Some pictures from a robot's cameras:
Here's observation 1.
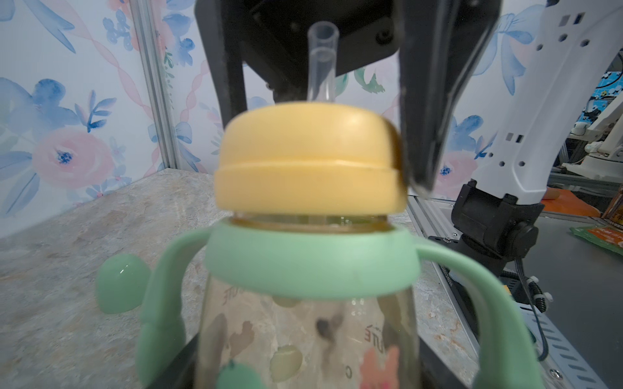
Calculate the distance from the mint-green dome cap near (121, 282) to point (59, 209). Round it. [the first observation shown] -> 14 inches.
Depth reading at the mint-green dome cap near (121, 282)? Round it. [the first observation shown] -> 10 inches.
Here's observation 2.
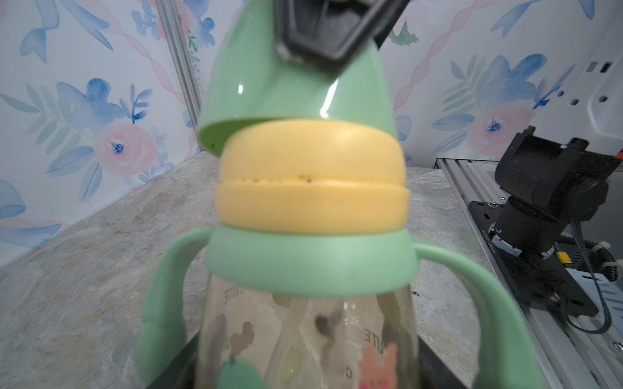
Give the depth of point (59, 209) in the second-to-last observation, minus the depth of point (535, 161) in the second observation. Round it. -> 8 inches.
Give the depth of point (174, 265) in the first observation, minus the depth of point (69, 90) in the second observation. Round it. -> -14 inches.
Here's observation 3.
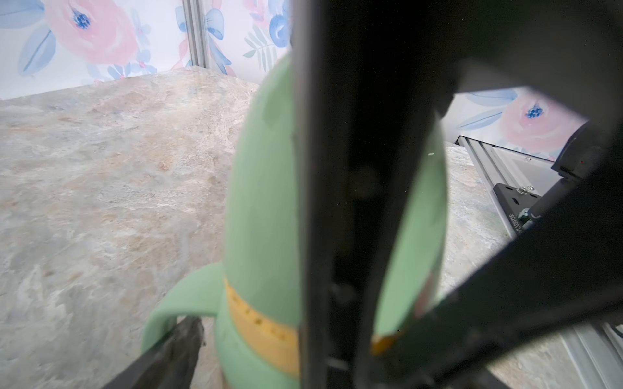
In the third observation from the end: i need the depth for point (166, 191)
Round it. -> 21 inches.
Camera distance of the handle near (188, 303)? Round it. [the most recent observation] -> 3 inches.
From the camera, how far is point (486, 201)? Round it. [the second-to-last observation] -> 16 inches.
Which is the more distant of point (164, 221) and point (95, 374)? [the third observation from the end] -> Point (164, 221).
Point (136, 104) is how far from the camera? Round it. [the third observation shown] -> 15 inches.
